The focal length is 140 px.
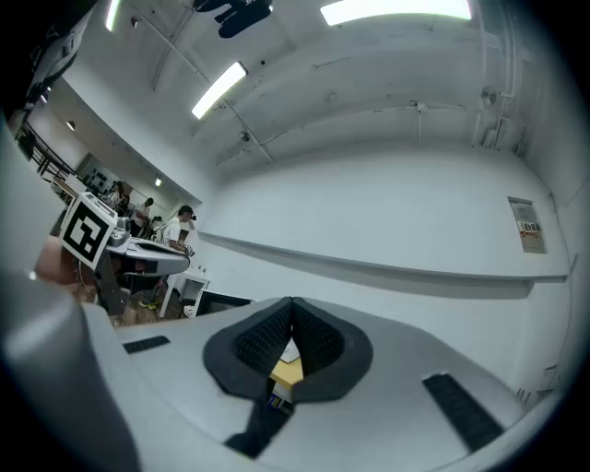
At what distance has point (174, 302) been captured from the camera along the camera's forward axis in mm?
2013

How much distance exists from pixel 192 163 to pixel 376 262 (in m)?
3.824

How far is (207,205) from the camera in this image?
10.067ft

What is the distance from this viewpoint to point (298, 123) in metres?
1.747

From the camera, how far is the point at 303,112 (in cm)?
164.5

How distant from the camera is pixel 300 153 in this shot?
2177mm

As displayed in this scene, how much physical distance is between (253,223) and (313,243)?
96.8cm

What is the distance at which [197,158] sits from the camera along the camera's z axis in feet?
8.760

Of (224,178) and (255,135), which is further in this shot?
(224,178)

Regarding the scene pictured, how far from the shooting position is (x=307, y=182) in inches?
67.66

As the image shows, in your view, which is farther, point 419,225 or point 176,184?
point 176,184

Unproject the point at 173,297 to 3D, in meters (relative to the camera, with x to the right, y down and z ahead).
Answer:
(-2.353, 1.285, 2.078)

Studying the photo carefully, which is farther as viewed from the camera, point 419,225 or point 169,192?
point 169,192

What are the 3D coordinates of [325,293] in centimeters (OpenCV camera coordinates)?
(28.3, 54.3, 114.6)

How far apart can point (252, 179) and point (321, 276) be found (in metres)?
2.219

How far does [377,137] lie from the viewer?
57.78 inches

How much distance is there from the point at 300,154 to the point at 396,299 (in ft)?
7.748

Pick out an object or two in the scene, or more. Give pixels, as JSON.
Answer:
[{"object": "table", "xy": [288, 371]}]
